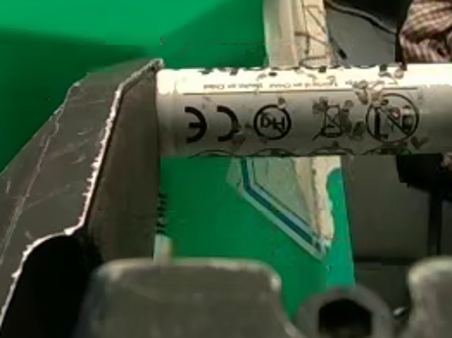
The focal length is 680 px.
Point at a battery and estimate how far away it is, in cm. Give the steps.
Pixel: (313, 111)
Opposite edges: (314, 70), (316, 154)
Apparent size = √((316 - 314)² + (154 - 70)²) = 84 px
Real size ≈ 1.3 cm
Distance from the camera = focal length · real size / apparent size = 680 · 1.3 / 84 = 10.5 cm
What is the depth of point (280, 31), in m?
0.201
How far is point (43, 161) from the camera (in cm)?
6.8
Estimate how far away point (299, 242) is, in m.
0.182
